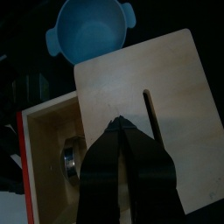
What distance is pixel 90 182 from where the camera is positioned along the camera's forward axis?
7.0 centimetres

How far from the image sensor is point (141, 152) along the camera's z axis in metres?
0.082

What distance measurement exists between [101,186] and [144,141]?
0.039m

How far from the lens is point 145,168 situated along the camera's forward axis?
0.072 m

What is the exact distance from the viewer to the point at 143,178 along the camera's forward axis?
7.0 cm

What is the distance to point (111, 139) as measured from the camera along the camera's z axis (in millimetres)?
100

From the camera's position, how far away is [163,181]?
2.77 inches

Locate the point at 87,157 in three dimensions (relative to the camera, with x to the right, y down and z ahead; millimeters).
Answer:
(-14, 20, 80)

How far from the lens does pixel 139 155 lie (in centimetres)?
8.0

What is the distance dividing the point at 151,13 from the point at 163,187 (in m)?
0.307

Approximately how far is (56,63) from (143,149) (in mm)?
256

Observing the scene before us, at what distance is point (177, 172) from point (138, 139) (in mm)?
70

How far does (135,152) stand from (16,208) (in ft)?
0.851

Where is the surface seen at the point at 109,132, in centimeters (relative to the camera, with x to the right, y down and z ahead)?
(-0.1, 1.2, 11.1)

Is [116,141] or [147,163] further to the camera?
[116,141]

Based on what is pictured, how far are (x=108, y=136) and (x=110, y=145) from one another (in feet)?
0.040

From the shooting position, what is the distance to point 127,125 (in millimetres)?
123

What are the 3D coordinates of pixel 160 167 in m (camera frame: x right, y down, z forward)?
(0.026, 0.022, 0.072)

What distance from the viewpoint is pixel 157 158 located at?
0.076 metres
